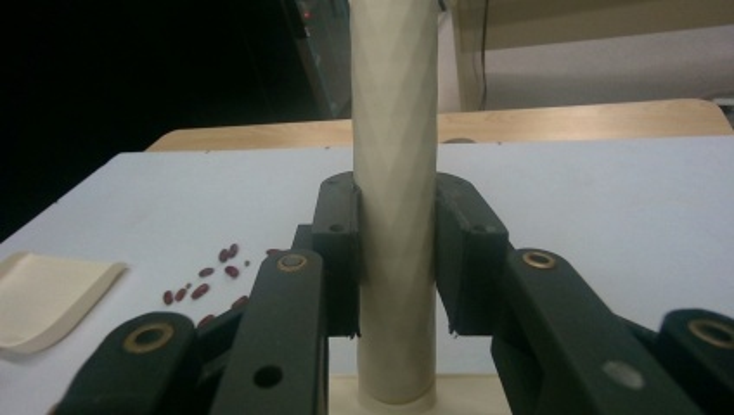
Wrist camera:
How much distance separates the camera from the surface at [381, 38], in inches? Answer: 3.3 inches.
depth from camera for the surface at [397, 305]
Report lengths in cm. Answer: 9.0 centimetres.
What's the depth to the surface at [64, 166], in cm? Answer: 83.1 centimetres.
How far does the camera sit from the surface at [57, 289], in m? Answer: 0.384 metres.
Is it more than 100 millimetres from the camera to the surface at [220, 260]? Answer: Yes.
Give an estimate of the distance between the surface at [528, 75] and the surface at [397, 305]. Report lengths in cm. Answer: 159.5 centimetres.
